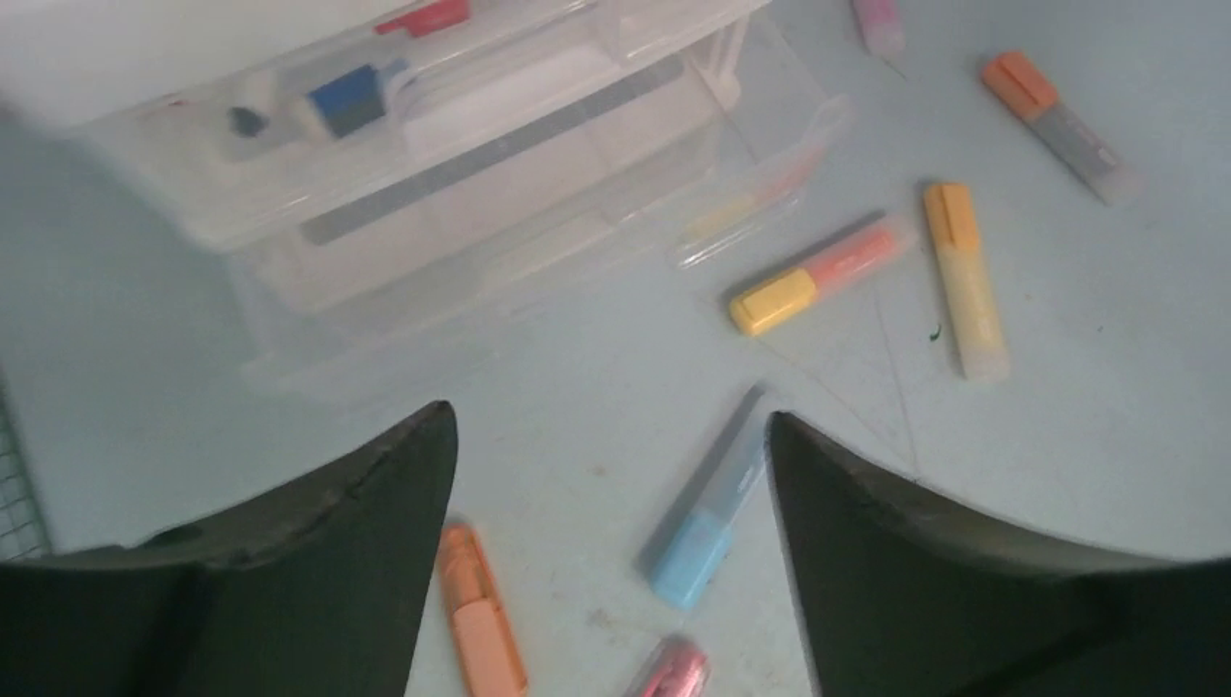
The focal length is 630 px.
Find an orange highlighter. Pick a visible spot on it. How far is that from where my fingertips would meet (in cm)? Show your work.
Where the fingertips would meet: pixel (612, 425), depth ≈ 14.9 cm
Orange highlighter: pixel (494, 671), depth ≈ 28.1 cm
Ahead = object depth − fingertip depth = 28.1 − 14.9 = 13.2 cm
Right of the fingertips ≈ -5.5 cm
Down from the fingertips ≈ 12.8 cm
Total distance = √(ahead² + right² + down²) = √(13.2² + (-5.5)² + 12.8²) = 19.2 cm
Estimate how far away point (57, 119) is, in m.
0.155
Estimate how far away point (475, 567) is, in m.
0.296
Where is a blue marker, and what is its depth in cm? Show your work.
Position in the image: (685, 567)
Edge pixels: (668, 601), (771, 410)
Span in the image = √((771 − 668)² + (601 − 410)²) = 217 px
Real span ≈ 10.8 cm
Distance from the camera = focal length × real span ÷ span in the image = 630 × 10.8 ÷ 217 = 31.4 cm
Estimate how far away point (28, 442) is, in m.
0.312
